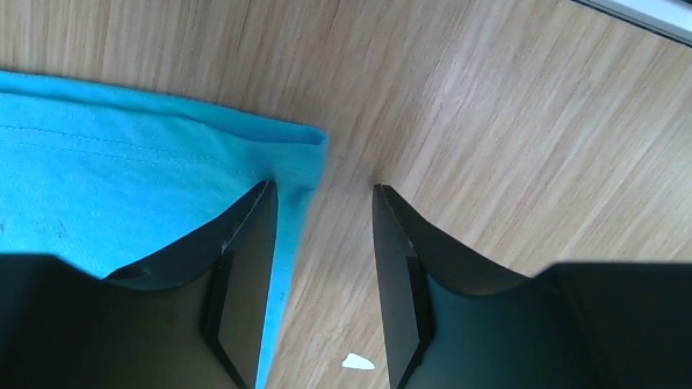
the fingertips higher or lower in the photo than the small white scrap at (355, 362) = higher
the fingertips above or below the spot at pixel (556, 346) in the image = above
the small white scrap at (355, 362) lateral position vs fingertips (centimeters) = right: 1.4
